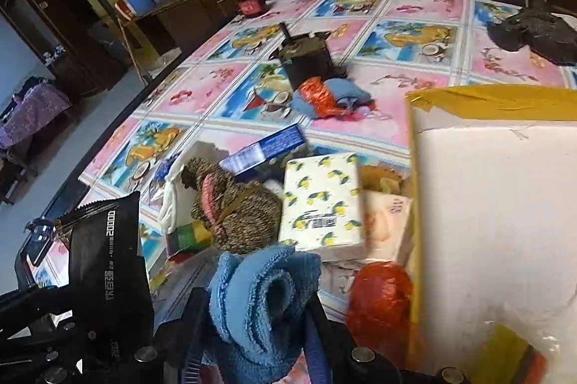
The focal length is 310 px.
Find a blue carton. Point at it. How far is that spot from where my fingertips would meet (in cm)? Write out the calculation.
Where the fingertips would meet: at (254, 309), depth ~ 12.9 cm
Blue carton: at (262, 160), depth ~ 22.9 cm
Ahead = object depth - fingertip depth = 22.9 - 12.9 = 10.0 cm
Right of the fingertips ~ 0.7 cm
Down from the fingertips ~ -8.5 cm
Total distance = sqrt(ahead**2 + right**2 + down**2) = sqrt(10.0**2 + 0.7**2 + (-8.5)**2) = 13.1 cm
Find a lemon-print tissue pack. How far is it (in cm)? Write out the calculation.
Position in the image: (323, 215)
Edge pixels: (282, 212), (361, 205)
Apparent size = sqrt((361 - 282)**2 + (212 - 205)**2) = 79 px
Real size ~ 5.1 cm
Depth = focal length * real size / apparent size = 310 * 5.1 / 79 = 20.0 cm
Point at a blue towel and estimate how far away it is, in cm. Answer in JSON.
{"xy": [262, 291], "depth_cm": 9.9}
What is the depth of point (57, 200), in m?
0.470
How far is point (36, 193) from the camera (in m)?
2.680
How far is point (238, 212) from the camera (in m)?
0.202
